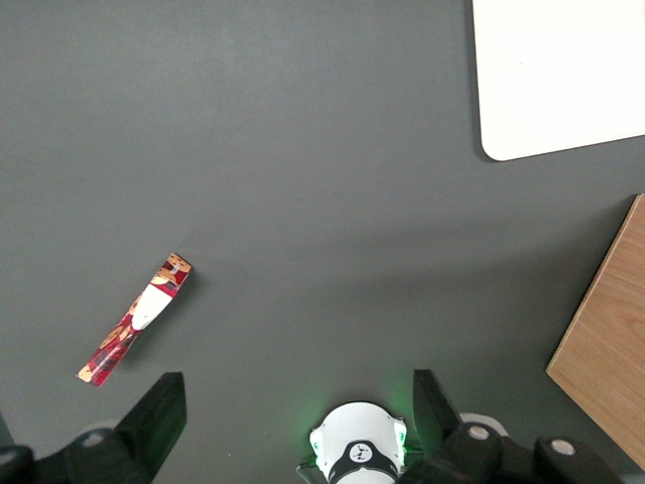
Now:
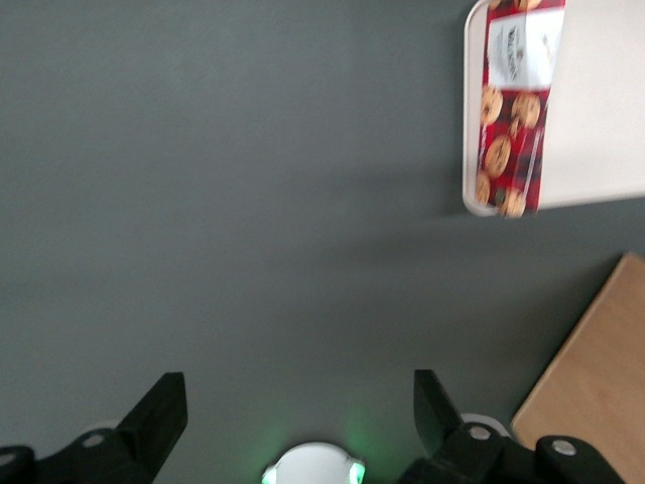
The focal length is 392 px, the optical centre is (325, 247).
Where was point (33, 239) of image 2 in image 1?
[108, 206]
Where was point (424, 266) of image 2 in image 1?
[452, 215]
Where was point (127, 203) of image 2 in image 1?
[189, 168]
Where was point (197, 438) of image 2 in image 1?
[247, 399]
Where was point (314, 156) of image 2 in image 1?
[350, 117]
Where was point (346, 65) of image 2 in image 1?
[373, 35]
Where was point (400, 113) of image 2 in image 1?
[422, 74]
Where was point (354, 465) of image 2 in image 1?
[397, 422]
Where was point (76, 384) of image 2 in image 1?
[138, 346]
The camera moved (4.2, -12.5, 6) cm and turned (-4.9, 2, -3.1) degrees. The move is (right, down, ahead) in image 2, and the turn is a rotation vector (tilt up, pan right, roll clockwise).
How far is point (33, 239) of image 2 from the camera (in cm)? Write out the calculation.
Match in image 1: (108, 206)
Lens distortion: small
Corrected for the turn = (108, 206) rotated by (4.9, -2, 3.1) degrees = (90, 158)
Shift in y = 158 - 239 = -81 px
Pixels from centre = 158 - 247 = -89 px
Depth = (focal length * move down - pixels from centre * move ahead) / shift = (392 * (-12.5) - (-89) * 6) / (-81) = (-4900 - (-534)) / (-81) = -4366 / (-81) = 53.9 cm
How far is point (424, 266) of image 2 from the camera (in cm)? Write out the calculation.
Match in image 1: (452, 215)
Lens distortion: small
Corrected for the turn = (452, 215) rotated by (4.9, -2, 3.1) degrees = (441, 188)
Shift in y = 188 - 266 = -78 px
Pixels from centre = 188 - 247 = -59 px
Depth = (focal length * move down - pixels from centre * move ahead) / shift = (392 * (-12.5) - (-59) * 6) / (-78) = (-4900 - (-354)) / (-78) = -4546 / (-78) = 58.3 cm
